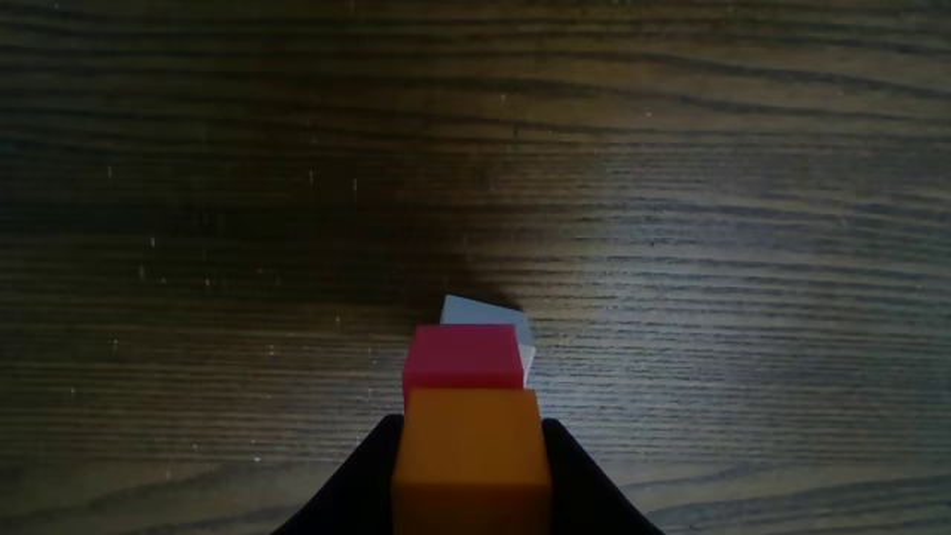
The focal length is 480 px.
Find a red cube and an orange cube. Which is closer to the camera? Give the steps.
Red cube: at (464, 355), depth ≈ 10.7 cm
Orange cube: at (470, 474), depth ≈ 7.5 cm
Depths: 7.5 < 10.7
Closer to the camera: orange cube
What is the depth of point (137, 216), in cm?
14.5
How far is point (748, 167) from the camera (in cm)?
14.0
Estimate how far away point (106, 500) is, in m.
0.171
